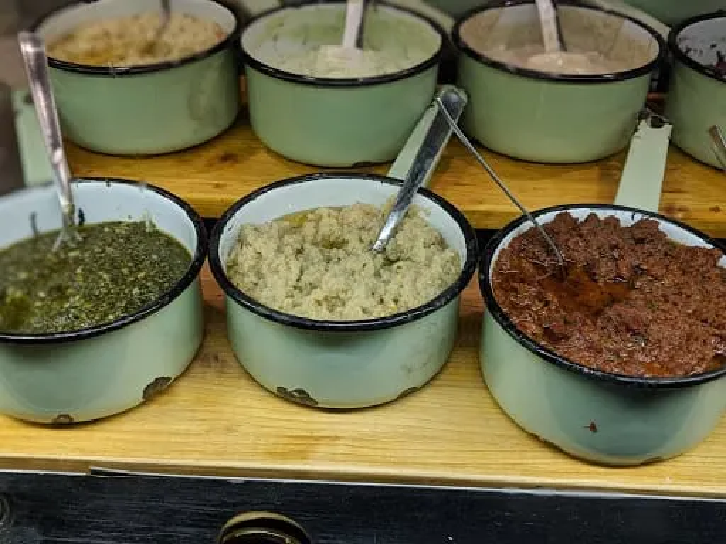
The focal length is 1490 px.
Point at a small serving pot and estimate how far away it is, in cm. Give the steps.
Pixel: (346, 343)
Endpoints: (292, 400), (445, 91)
Span in the image = sqrt((445 - 292)^2 + (400 - 91)^2) = 345 px
Actual span: about 21.7 cm
Depth = focal length * actual span / span in the image = 1490 * 21.7 / 345 = 93.7 cm
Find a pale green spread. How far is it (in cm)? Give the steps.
Pixel: (343, 65)
Endpoints: (274, 64), (423, 60)
Span in the image = sqrt((423 - 274)^2 + (64 - 60)^2) = 149 px
Actual span: about 11.4 cm
Depth = focal length * actual span / span in the image = 1490 * 11.4 / 149 = 114.0 cm
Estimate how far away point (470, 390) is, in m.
0.98
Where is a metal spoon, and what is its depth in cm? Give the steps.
Pixel: (48, 128)
Endpoints: (26, 31), (71, 238)
Span in the image = sqrt((71 - 26)^2 + (238 - 31)^2) = 212 px
Actual span: about 11.9 cm
Depth = focal length * actual span / span in the image = 1490 * 11.9 / 212 = 83.6 cm
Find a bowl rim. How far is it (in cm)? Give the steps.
Pixel: (342, 325)
Endpoints: (209, 257), (475, 265)
Span in the image = sqrt((475 - 209)^2 + (265 - 257)^2) = 266 px
Actual span: about 16.6 cm
Depth = focal length * actual span / span in the image = 1490 * 16.6 / 266 = 93.0 cm
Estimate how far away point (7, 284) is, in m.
0.94
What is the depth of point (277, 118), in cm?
110.6
